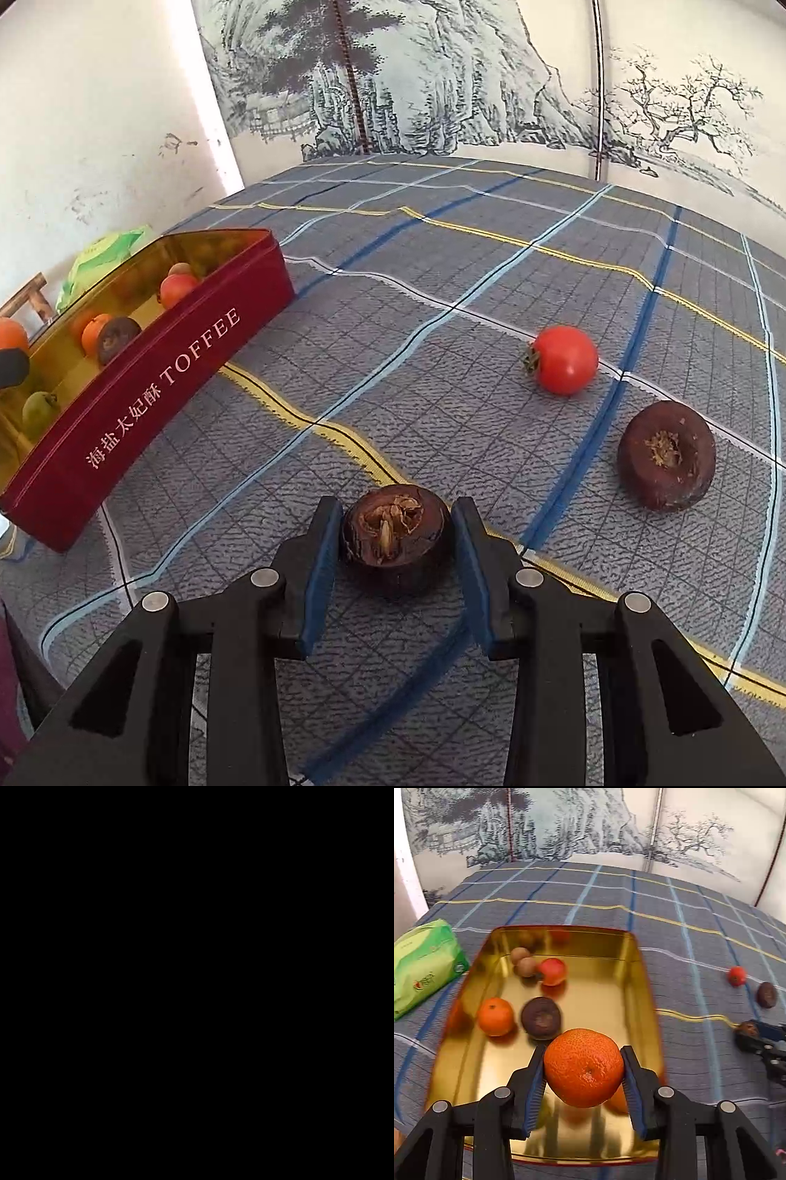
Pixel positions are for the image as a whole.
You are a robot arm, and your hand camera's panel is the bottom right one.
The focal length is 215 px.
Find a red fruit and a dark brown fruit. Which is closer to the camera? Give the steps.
Red fruit: pixel (553, 971), depth ≈ 23.1 cm
Dark brown fruit: pixel (541, 1018), depth ≈ 19.3 cm
Comparison: 19.3 < 23.1
Answer: dark brown fruit
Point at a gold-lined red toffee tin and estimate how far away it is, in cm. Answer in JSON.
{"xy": [621, 997], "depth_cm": 24.7}
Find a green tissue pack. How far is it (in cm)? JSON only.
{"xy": [419, 969], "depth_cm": 19.7}
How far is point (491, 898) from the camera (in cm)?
39.7
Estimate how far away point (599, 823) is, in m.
0.539
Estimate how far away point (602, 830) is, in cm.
55.9
